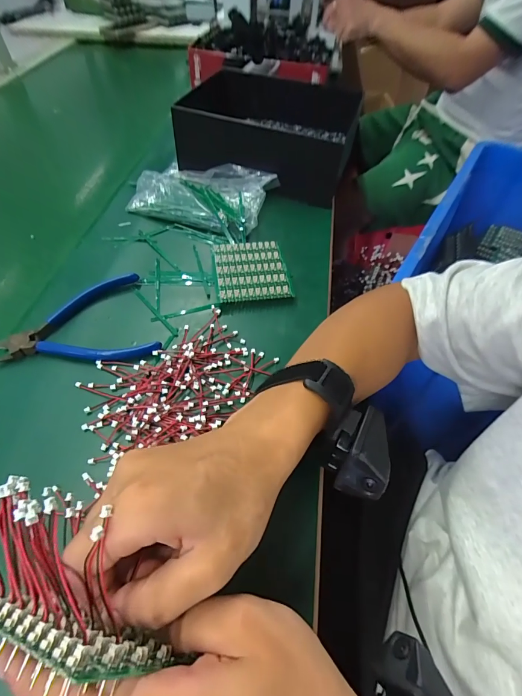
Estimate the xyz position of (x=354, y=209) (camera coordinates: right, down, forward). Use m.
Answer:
(0.249, -0.370, 0.927)

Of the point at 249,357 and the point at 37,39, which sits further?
the point at 37,39

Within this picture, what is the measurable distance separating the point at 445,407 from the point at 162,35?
4.271ft

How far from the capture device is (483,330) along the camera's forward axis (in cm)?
26.0

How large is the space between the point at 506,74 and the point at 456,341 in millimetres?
828

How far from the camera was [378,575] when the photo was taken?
1.388ft

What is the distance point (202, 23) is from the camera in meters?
0.941

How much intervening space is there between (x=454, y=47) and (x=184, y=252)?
90.5 cm

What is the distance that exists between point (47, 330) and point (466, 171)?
28.27 inches

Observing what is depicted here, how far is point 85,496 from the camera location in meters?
0.247

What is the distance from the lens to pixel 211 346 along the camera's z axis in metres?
0.332

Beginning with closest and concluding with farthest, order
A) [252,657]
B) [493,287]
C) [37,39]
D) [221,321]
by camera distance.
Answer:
[252,657] < [493,287] < [221,321] < [37,39]

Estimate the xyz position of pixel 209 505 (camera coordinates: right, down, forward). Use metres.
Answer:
(-0.024, 0.072, 0.159)

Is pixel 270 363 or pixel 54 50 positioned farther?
pixel 54 50

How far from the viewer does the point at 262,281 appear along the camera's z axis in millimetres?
376

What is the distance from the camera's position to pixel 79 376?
1.013 feet

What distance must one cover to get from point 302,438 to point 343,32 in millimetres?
1040

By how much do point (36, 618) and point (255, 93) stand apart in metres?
0.735

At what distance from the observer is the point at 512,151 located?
2.362 feet

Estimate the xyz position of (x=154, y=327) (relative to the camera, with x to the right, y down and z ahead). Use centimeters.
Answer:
(-10.8, -2.1, 35.0)

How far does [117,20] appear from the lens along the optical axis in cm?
109.7

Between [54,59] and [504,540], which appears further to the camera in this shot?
[54,59]

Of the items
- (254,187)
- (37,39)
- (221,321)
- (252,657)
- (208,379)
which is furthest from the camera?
(37,39)
